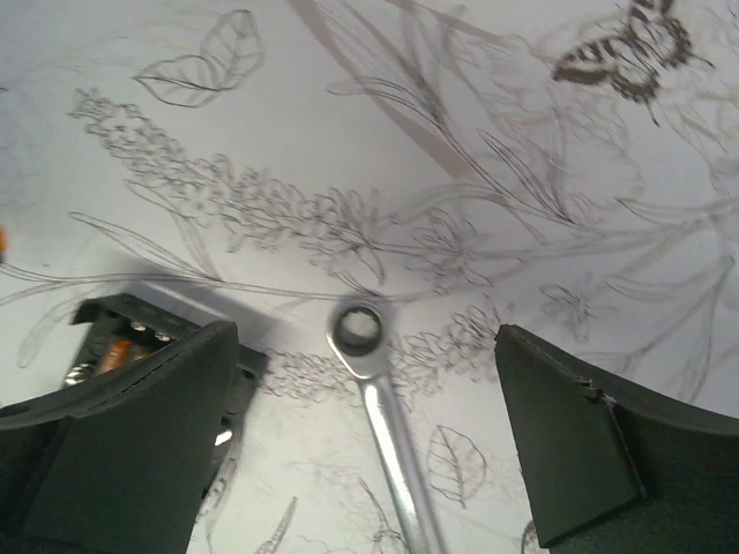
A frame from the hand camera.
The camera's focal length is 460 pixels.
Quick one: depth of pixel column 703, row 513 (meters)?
Approximately 0.061 m.

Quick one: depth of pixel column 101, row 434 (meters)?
Approximately 0.075 m.

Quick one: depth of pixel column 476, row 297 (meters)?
Approximately 0.249 m.

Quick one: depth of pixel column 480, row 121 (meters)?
Approximately 0.242 m.

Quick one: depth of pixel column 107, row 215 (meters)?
Approximately 0.230 m.

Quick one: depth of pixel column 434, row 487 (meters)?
Approximately 0.254 m.

